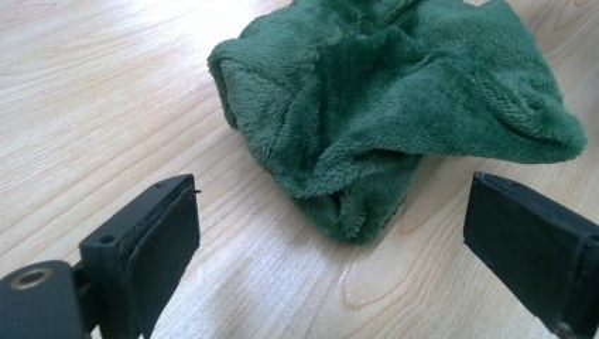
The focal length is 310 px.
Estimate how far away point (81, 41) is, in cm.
20.4
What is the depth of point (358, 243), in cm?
13.2
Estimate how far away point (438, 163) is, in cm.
16.6
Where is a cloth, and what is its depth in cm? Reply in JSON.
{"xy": [396, 119], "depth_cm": 11.3}
